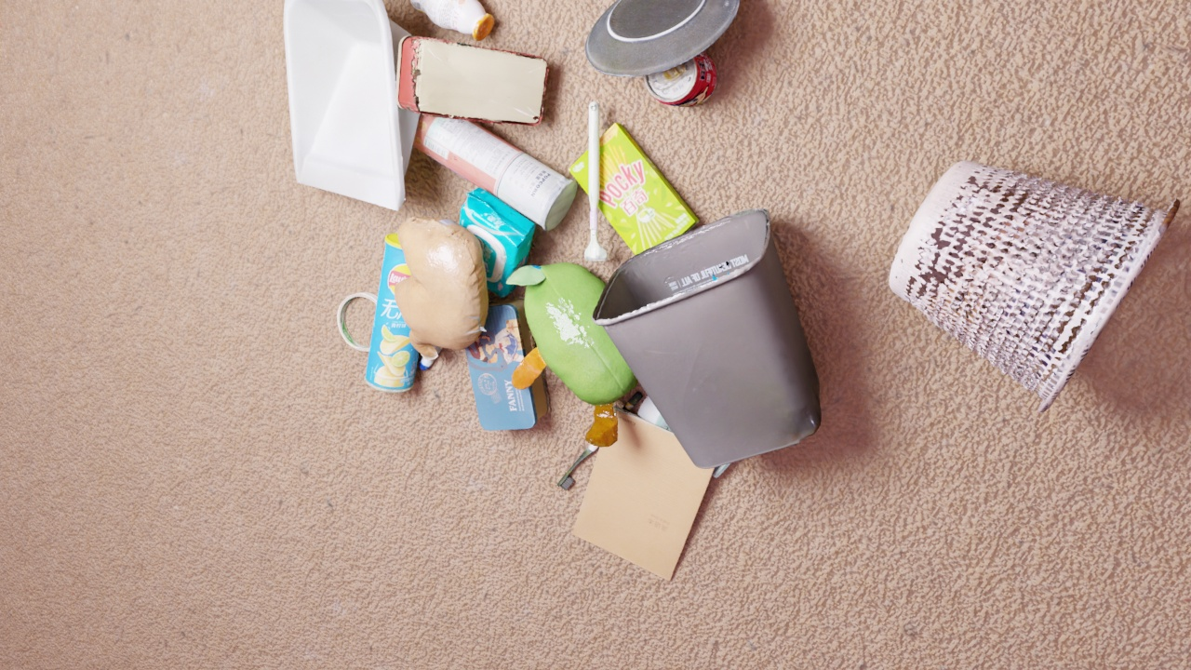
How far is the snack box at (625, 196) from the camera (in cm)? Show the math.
Edge pixels: (603, 132), (684, 233)
Real size across the line of sight ≈ 15.7 cm
Apparent size = √((684 − 603)² + (233 − 132)²) = 129 px
Focal length ≈ 850 px
Distance from the camera = focal length × real size / apparent size = 850 × 15.7 / 129 = 103.4 cm
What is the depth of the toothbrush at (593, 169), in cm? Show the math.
Edge pixels: (595, 102), (595, 262)
Real size across the line of sight ≈ 19.3 cm
Apparent size = 262 − 102 = 160 px
Distance from the camera = focal length × real size / apparent size = 850 × 19.3 / 160 = 102.5 cm
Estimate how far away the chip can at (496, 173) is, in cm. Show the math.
Edge pixels: (419, 123), (568, 210)
Real size across the line of sight ≈ 21.7 cm
Apparent size = √((568 − 419)² + (210 − 123)²) = 173 px
Distance from the camera = focal length × real size / apparent size = 850 × 21.7 / 173 = 106.6 cm
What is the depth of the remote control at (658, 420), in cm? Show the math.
Edge pixels: (639, 404), (723, 472)
Real size across the line of sight ≈ 13.8 cm
Apparent size = √((723 − 639)² + (472 − 404)²) = 108 px
Distance from the camera = focal length × real size / apparent size = 850 × 13.8 / 108 = 108.6 cm
